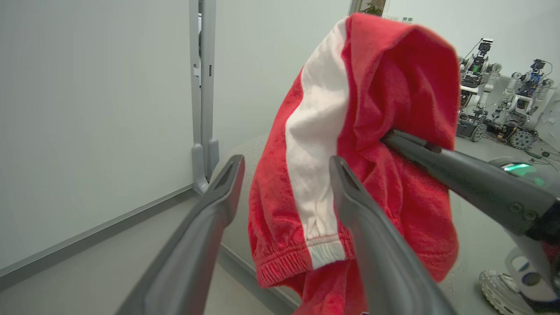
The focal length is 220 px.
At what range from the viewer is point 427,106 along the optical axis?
0.398ft

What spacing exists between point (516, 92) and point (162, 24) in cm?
367.4

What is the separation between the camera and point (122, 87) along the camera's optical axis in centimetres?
49.9

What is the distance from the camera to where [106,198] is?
1.839 feet

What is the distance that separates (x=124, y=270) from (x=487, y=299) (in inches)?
42.00

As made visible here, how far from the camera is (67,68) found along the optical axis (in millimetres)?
405

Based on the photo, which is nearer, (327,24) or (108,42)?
(108,42)

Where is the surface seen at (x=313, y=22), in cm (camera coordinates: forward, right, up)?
(103.2, 15.9, 62.5)

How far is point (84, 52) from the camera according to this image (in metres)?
0.419

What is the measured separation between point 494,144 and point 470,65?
0.976 metres

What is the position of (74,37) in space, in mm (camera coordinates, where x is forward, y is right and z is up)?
(396, -407, 224)

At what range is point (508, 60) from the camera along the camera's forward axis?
2.402 metres

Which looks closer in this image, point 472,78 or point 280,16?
point 280,16

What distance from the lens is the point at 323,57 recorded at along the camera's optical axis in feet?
0.462

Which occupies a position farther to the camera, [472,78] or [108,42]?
[472,78]

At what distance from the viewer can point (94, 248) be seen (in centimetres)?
57.9

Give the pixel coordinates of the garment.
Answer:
[385,88]

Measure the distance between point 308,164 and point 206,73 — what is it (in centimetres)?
65.1
